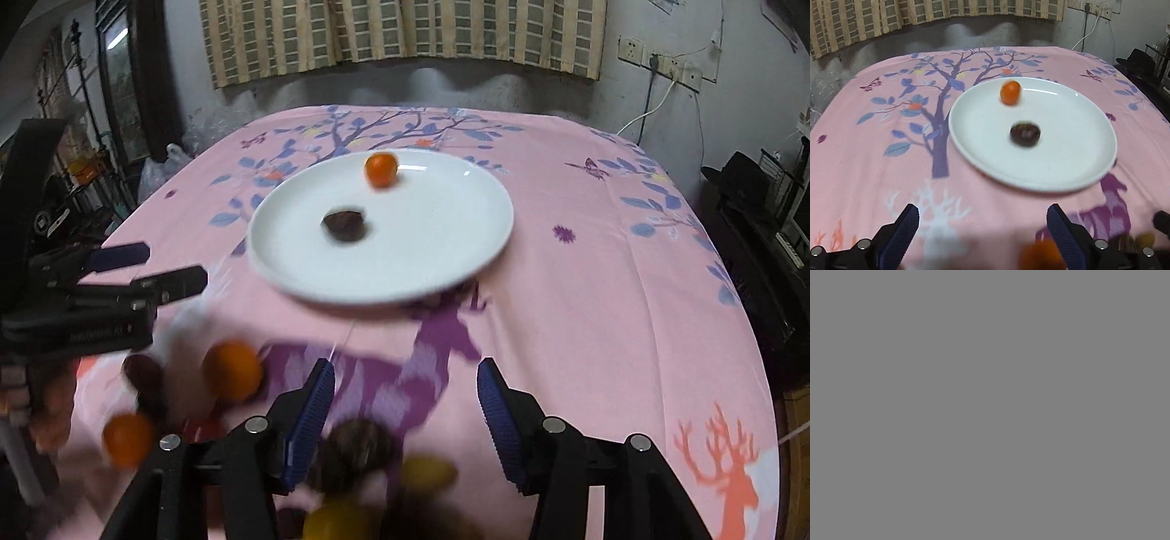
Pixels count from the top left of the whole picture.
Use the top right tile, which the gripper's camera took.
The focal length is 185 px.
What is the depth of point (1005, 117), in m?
0.30
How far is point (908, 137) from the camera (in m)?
0.28
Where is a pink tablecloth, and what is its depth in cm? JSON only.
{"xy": [849, 171], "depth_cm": 23.0}
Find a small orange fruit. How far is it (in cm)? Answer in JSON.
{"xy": [1011, 92], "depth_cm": 29.8}
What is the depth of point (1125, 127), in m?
0.29
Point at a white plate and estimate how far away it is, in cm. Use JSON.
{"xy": [985, 147], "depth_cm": 25.6}
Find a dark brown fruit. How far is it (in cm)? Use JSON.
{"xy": [1025, 135], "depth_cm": 24.2}
